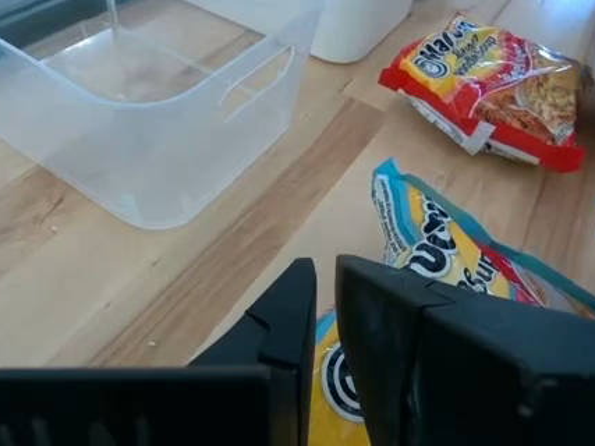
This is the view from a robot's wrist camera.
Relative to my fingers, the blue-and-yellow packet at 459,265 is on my right.
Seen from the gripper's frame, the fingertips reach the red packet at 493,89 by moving 116 mm right, 26 mm up and 178 mm forward.
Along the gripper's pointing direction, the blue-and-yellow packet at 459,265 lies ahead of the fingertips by 31 mm.
